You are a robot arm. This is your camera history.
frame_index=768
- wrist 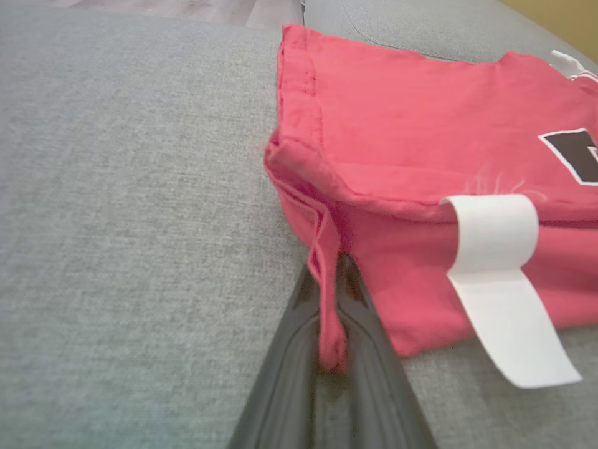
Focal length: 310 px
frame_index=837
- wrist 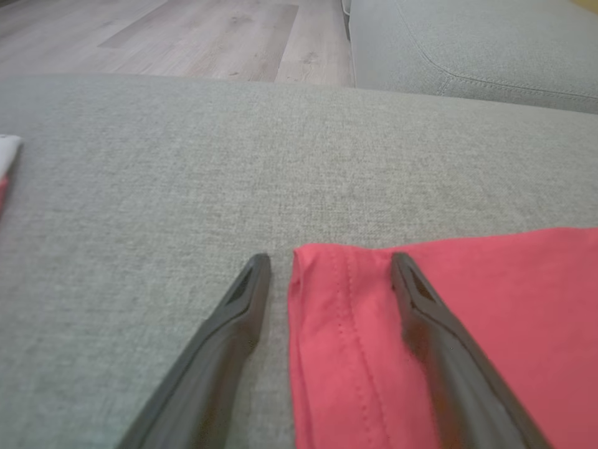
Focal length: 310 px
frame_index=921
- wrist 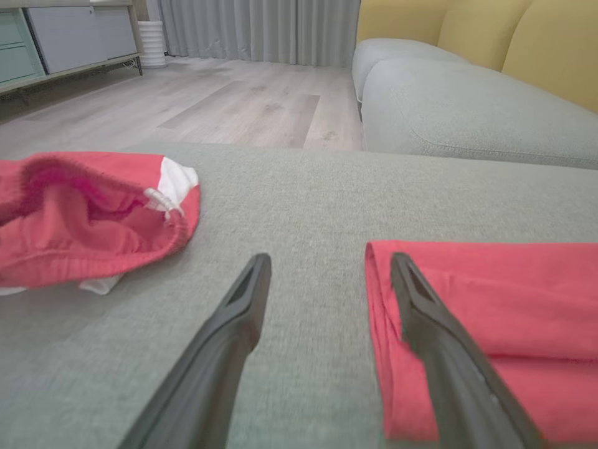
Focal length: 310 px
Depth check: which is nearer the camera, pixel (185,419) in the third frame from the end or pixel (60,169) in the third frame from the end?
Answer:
Pixel (185,419) in the third frame from the end.
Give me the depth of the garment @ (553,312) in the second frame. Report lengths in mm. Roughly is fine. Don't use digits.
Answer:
Eighty-five millimetres.
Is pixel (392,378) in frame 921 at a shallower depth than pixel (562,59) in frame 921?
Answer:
Yes.
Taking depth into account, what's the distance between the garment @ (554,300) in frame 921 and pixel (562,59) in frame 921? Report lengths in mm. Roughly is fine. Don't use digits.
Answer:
One thousand two hundred thirty-five millimetres.
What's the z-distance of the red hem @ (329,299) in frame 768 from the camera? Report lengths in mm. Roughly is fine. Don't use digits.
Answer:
Seventy-eight millimetres.
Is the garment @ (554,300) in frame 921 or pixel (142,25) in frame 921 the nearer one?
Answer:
The garment @ (554,300) in frame 921.
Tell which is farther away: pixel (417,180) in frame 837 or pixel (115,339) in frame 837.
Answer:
Pixel (417,180) in frame 837.
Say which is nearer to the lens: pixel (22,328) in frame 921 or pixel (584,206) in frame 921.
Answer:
Pixel (22,328) in frame 921.
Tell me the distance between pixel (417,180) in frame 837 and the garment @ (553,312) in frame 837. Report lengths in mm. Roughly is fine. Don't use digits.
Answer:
Seventy-three millimetres.
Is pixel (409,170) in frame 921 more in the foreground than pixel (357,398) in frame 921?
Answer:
No.
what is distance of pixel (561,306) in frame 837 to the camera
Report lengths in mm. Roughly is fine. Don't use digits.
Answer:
Eighty-six millimetres.
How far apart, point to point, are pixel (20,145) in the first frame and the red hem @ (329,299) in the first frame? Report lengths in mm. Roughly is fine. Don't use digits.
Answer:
One hundred twenty-six millimetres.
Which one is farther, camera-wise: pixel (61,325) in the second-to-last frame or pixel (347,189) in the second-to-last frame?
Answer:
Pixel (347,189) in the second-to-last frame.
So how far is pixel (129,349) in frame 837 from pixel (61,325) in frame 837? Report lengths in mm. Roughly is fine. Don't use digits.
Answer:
Twenty-three millimetres.
